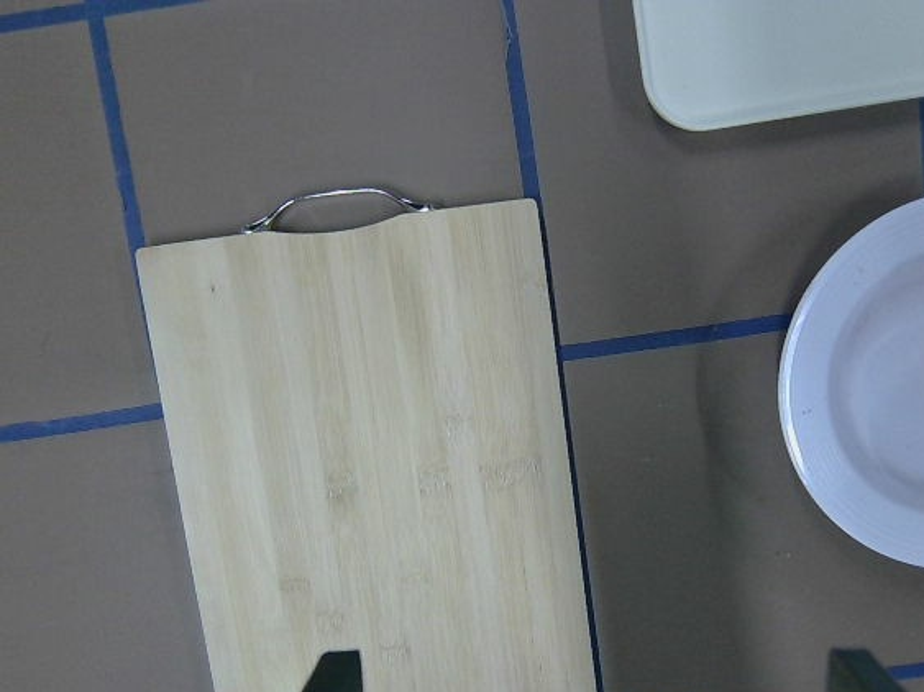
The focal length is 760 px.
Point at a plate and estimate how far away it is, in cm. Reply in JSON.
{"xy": [903, 450], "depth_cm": 46.6}
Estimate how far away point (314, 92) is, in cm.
45.4
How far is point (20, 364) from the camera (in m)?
0.475
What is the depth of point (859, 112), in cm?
45.3
